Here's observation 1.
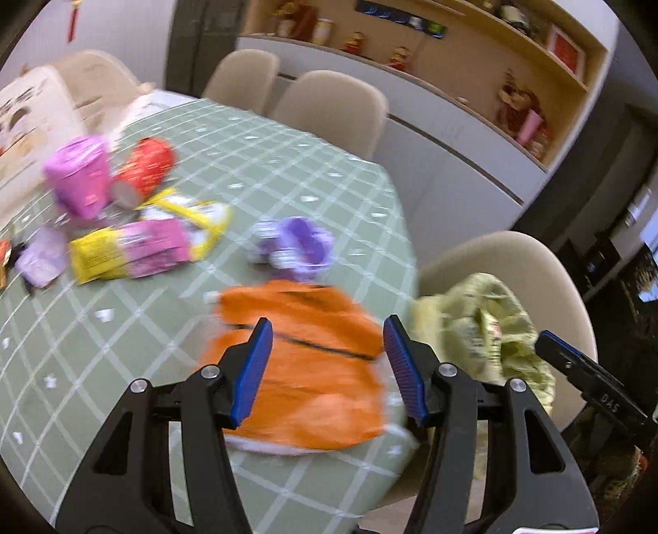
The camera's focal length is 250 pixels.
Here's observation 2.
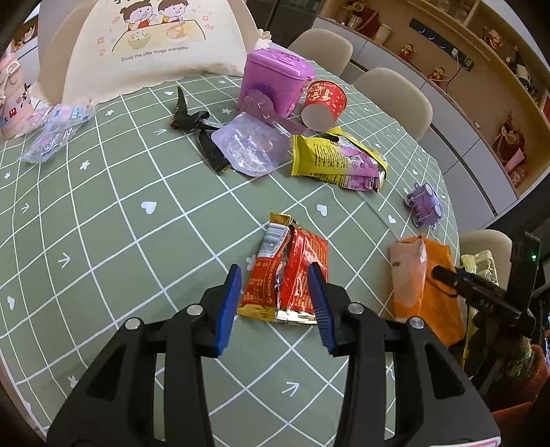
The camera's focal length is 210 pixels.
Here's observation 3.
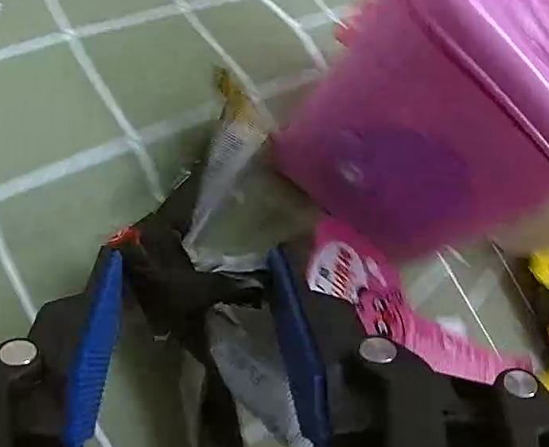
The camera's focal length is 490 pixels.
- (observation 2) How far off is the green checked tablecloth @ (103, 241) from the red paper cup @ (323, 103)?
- 30.9 cm
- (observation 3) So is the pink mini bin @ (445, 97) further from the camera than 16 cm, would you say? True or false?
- False
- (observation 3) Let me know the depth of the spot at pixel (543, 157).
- 11.5 cm
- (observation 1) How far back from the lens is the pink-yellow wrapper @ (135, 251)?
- 19.1 cm
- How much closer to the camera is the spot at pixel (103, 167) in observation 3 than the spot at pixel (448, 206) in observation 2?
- 21.9 cm
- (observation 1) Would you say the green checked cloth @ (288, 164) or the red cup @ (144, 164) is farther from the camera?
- The green checked cloth
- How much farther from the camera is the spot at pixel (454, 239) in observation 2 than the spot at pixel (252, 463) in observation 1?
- 16.6 cm
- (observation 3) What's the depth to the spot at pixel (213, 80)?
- 17.4 cm
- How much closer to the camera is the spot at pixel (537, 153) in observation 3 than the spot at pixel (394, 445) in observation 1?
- 6.2 cm
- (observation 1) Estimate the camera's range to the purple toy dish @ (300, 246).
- 24.9 cm
